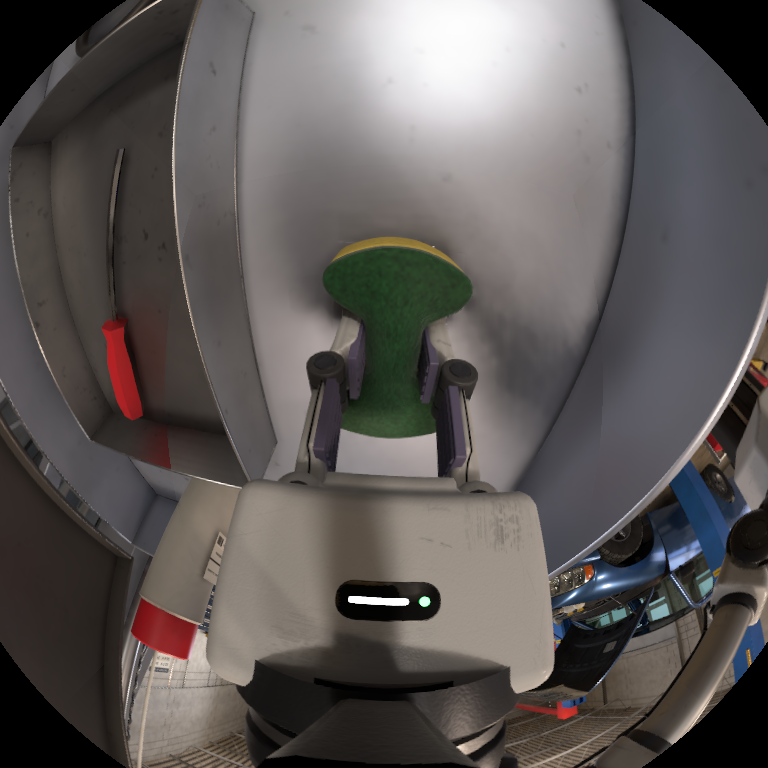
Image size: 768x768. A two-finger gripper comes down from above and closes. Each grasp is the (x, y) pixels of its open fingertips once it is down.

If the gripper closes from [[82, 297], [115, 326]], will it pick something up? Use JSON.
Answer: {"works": false, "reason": "finger_hits_object"}

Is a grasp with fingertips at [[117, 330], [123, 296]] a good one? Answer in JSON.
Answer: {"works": false, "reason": "too_narrow"}

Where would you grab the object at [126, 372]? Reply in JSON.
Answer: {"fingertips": [[108, 312], [133, 316]]}

